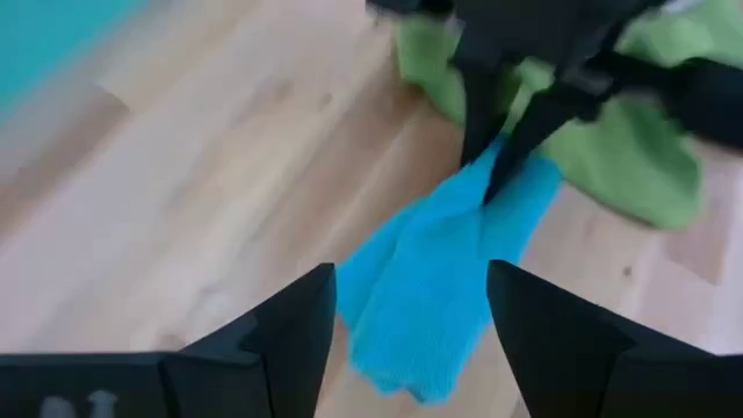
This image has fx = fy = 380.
Question: On which side, left or right, of the fingers is the lime green towel at [622, 156]?
A: right B: left
Answer: A: right

Question: Please find the distance between the blue towel at [413, 308] and the gripper's fingertips.
A: 0.076 metres B: 0.110 metres C: 0.160 metres D: 0.233 metres
Answer: A: 0.076 metres

Question: Give the vertical distance between the gripper's pointing direction and the lime green towel at [622, 156] in the hand-mounted camera view.
Answer: up by 0.005 metres

Question: what's the forward distance to the lime green towel at [622, 156] from the fingertips along the approach axis
A: 0.080 metres B: 0.317 metres C: 0.040 metres D: 0.159 metres
Answer: D: 0.159 metres

